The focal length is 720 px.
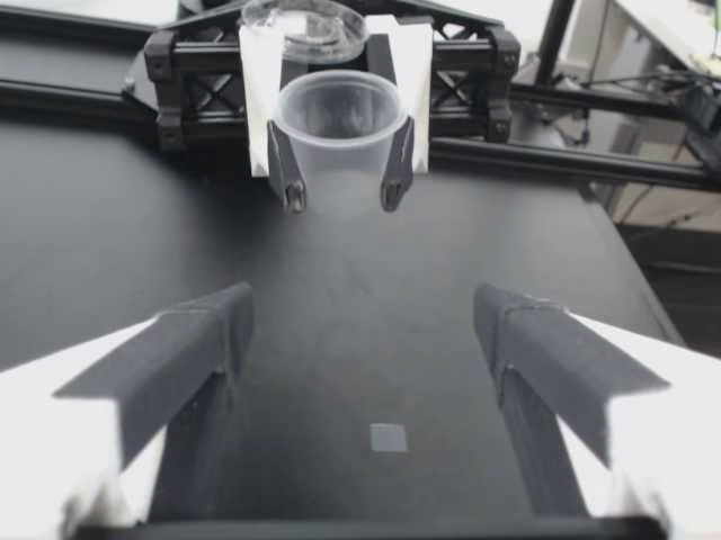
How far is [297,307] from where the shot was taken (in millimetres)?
440

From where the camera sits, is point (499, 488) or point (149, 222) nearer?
point (499, 488)

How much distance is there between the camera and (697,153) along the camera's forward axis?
0.67 metres

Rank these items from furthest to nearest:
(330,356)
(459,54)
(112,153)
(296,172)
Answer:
(112,153), (330,356), (459,54), (296,172)

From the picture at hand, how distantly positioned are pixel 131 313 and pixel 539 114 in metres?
0.48

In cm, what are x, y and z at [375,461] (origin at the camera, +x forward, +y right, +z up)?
(35.8, -0.4, -9.8)

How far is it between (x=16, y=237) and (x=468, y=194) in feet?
1.08

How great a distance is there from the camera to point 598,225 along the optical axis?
57.4 cm

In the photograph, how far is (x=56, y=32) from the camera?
0.69 metres

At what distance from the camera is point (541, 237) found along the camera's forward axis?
0.55m

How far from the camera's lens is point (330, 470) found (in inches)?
13.78

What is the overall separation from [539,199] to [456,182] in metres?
0.07

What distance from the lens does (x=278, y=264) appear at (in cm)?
47.0

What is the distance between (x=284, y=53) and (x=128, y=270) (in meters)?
0.23

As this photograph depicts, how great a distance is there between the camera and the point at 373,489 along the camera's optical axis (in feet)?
1.13

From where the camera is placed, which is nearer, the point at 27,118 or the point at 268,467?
the point at 268,467

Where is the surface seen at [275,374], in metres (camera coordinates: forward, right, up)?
(0.394, -0.059, -0.059)
